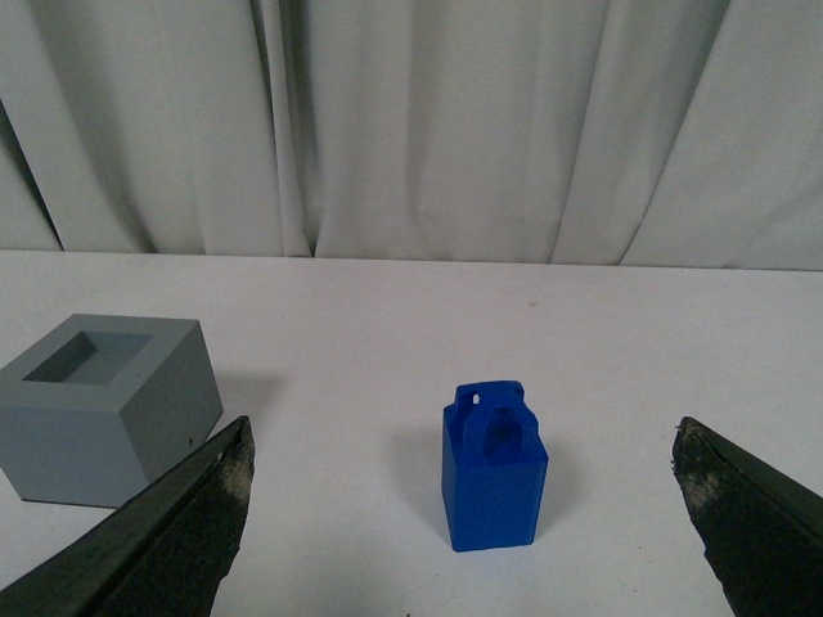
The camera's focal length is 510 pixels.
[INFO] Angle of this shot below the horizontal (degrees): 30
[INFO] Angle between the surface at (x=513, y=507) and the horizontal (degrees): 90
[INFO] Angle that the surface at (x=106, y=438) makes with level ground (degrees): 89
